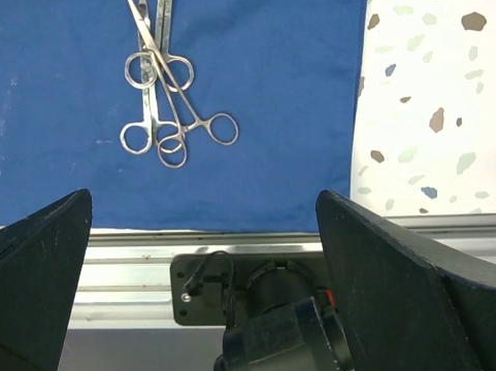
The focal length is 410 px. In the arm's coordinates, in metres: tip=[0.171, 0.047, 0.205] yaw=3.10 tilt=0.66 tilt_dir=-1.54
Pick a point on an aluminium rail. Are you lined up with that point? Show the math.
Aluminium rail: at (128, 254)
Spot straight below the gripper: (220, 123)
Error right in the picture ~ -0.085 m
Error up in the picture ~ -0.126 m
Picture right, in the arm's axes = (cos(yaw), sin(yaw)) = (cos(3.10), sin(3.10)) = (-0.999, 0.042)
Picture up, in the arm's axes = (-sin(yaw), cos(yaw)) = (-0.042, -0.999)
Move = error right * picture right + error up * picture up = -0.085 * (-0.999, 0.042) + (-0.126) * (-0.042, -0.999) = (0.090, 0.122) m
Goal = tip + move = (0.171, 0.047) + (0.090, 0.122) = (0.261, 0.169) m
Length of the move = sqrt(0.090**2 + 0.122**2) = 0.152 m
Lined up (within 0.02 m)? 0.152 >= 0.02, so no
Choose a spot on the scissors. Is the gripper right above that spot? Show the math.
Scissors: at (163, 83)
Spot straight below the gripper: (220, 123)
Error right in the picture ~ -0.045 m
Error up in the picture ~ 0.032 m
Picture right, in the arm's axes = (cos(yaw), sin(yaw)) = (cos(3.10), sin(3.10)) = (-0.999, 0.042)
Picture up, in the arm's axes = (-sin(yaw), cos(yaw)) = (-0.042, -0.999)
Move = error right * picture right + error up * picture up = -0.045 * (-0.999, 0.042) + 0.032 * (-0.042, -0.999) = (0.044, -0.034) m
Goal = tip + move = (0.171, 0.047) + (0.044, -0.034) = (0.215, 0.013) m
Length of the move = sqrt(0.044**2 + (-0.034)**2) = 0.056 m
Lined up (within 0.02 m)? 0.056 >= 0.02, so no
